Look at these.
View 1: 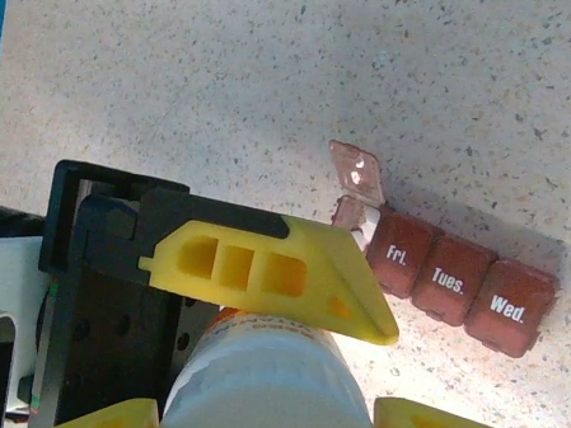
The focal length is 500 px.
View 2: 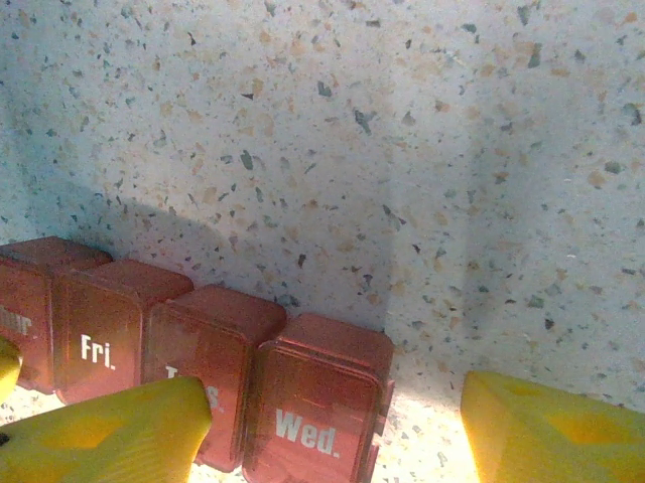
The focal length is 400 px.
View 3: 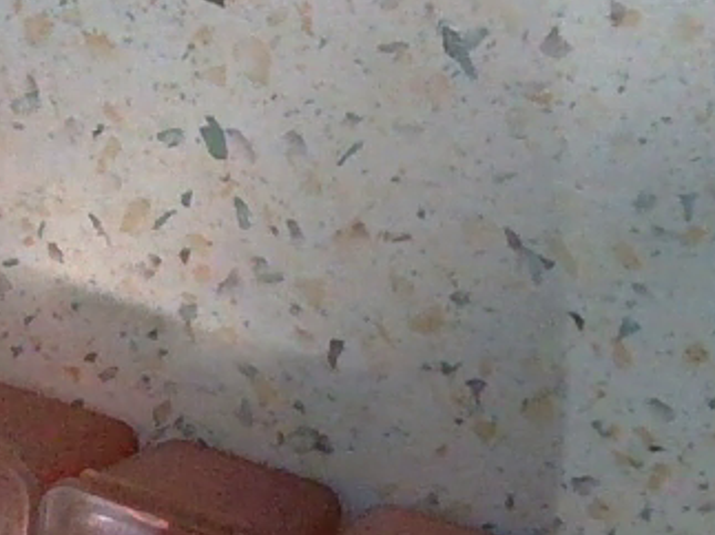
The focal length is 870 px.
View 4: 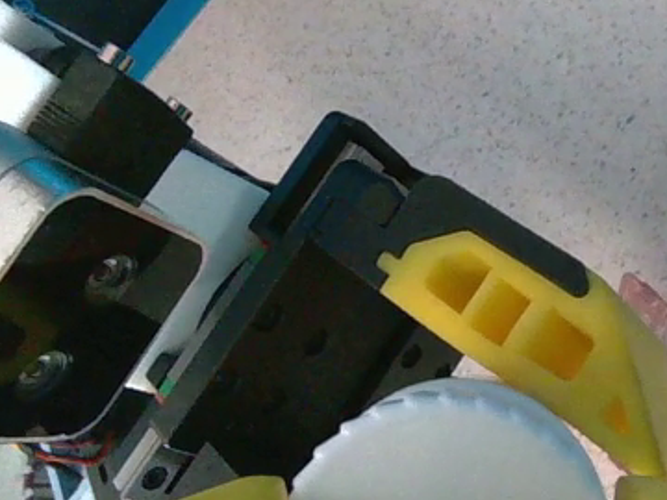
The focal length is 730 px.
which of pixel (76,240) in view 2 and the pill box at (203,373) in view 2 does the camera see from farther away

Pixel (76,240) in view 2

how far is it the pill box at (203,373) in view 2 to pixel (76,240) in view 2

2.7 inches

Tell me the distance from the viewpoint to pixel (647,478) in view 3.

3.7 inches

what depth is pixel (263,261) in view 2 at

4.2 inches

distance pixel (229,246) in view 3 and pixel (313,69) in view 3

0.9 inches

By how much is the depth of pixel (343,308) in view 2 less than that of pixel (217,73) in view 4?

20.0 inches

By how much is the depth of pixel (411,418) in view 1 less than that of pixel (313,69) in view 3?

0.9 inches

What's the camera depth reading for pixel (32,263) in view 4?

4.2 inches

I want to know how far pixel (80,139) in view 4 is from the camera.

4.6 inches

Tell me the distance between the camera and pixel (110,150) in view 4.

4.8 inches

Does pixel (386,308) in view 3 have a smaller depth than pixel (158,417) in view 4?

Yes

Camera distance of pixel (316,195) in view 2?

3.9 inches

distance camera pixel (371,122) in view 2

3.6 inches

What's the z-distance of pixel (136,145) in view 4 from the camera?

4.9 inches

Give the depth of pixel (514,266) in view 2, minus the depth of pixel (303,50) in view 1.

-8.9 inches

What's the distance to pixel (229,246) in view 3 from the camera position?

4.3 inches

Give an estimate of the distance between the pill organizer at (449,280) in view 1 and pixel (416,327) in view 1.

1.8 inches

